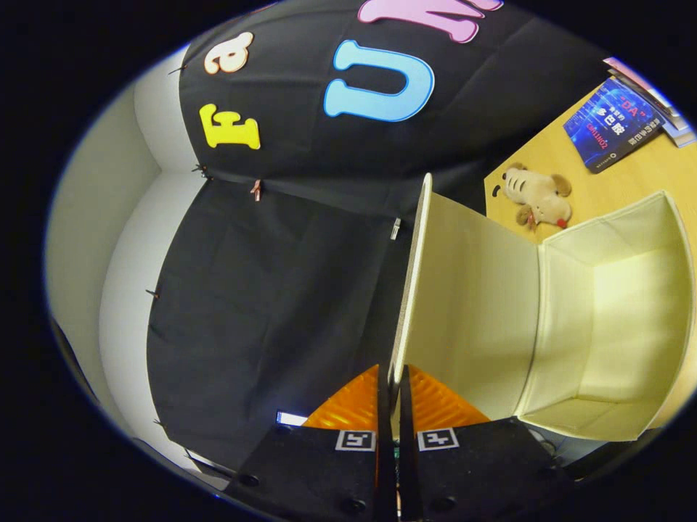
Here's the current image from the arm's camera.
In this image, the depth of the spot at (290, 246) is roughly 98.8 cm.
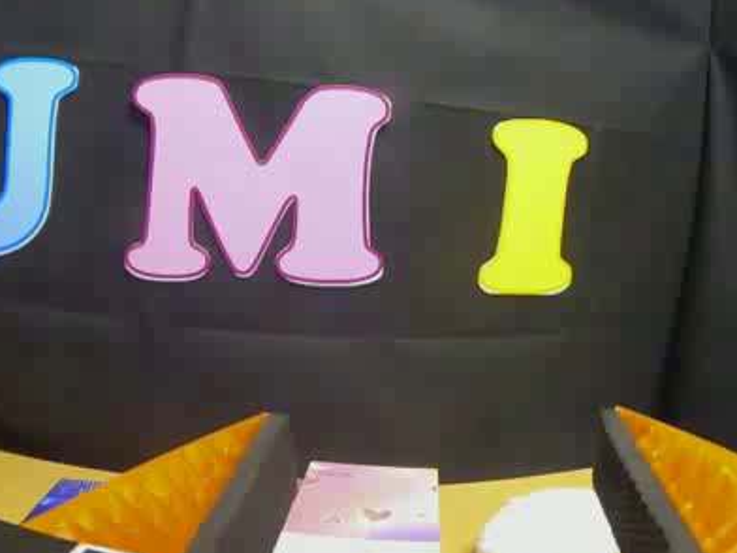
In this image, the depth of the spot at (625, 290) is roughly 99.1 cm.
